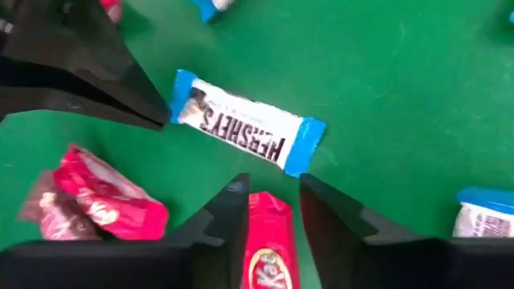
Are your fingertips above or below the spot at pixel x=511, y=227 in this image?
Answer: The fingertips appear above the spot at pixel x=511, y=227 in the image.
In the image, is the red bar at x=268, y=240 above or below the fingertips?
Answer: The red bar at x=268, y=240 appears below the fingertips in the image.
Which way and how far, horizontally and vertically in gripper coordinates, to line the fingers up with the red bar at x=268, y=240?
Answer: Move the gripper 4mm to the left and 39mm down.
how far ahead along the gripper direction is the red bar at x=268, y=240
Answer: 14mm ahead.
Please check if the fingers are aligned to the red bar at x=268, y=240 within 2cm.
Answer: Nope
